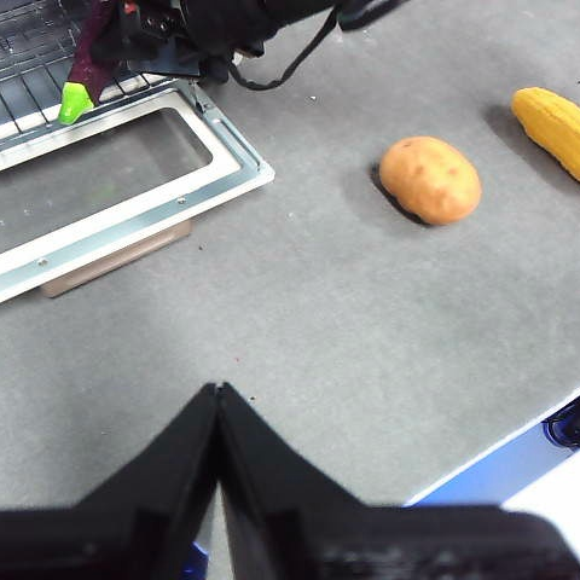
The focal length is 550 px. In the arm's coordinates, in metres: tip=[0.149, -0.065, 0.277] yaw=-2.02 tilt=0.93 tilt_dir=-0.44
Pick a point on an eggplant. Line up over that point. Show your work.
Eggplant: at (90, 61)
Where the gripper would land: (226, 568)
Gap right in the picture ~ -0.108 m
Gap up in the picture ~ 0.370 m
Picture right, in the arm's axes = (cos(yaw), sin(yaw)) = (cos(-2.02), sin(-2.02)) = (-0.434, -0.901)
Picture up, in the arm's axes = (-sin(yaw), cos(yaw)) = (0.901, -0.434)
Move = gap right * picture right + gap up * picture up = -0.108 * (-0.434, -0.901) + 0.370 * (0.901, -0.434) = (0.380, -0.063) m
New position = tip + move = (0.149, -0.065) + (0.380, -0.063) = (0.529, -0.128) m
Distance to move = sqrt(0.380**2 + (-0.063)**2) = 0.385 m
Lined up before the move (within 0.02 m)? 0.385 >= 0.02, so no
